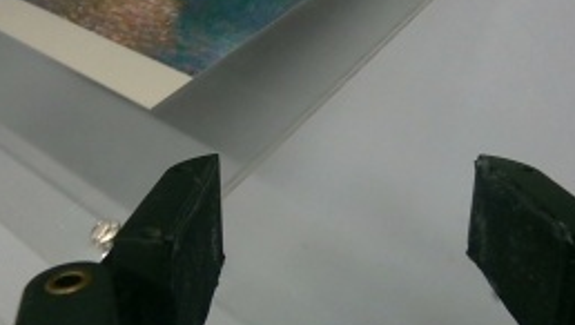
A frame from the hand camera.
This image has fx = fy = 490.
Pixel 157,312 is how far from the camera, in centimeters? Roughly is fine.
7 cm.
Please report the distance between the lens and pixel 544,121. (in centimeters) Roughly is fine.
22 cm.
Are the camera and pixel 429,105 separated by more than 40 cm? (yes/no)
No.
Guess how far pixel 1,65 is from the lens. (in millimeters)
303 mm.
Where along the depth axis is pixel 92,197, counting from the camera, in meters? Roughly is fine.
0.23 m.
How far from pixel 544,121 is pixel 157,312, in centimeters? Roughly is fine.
20 cm.
